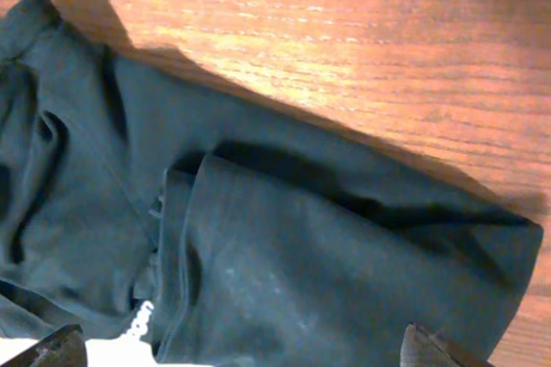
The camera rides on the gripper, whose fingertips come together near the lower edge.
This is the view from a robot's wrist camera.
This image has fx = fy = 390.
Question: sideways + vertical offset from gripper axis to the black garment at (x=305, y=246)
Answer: You'd move 0.033m right and 0.029m down.

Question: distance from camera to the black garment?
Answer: Roughly 0.203m.

